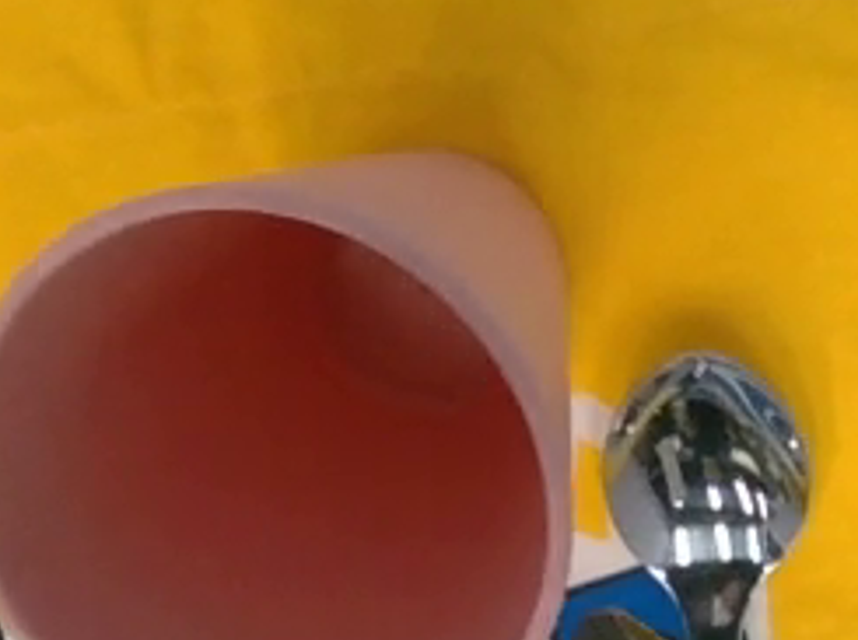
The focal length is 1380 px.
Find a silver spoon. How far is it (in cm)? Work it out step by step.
Pixel: (705, 459)
Edges: (607, 485), (790, 544)
Span in pixels = sqrt((790 - 607)^2 + (544 - 485)^2) = 192 px
Actual span: about 3.8 cm
Distance from the camera = focal length * actual span / span in pixels = 1380 * 3.8 / 192 = 27.3 cm
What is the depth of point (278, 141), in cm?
29.3
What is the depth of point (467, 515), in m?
0.247
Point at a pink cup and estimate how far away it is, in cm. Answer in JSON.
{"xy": [260, 431], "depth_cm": 26.3}
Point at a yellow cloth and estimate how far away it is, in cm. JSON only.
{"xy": [828, 22], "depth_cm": 25.7}
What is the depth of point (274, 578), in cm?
23.2
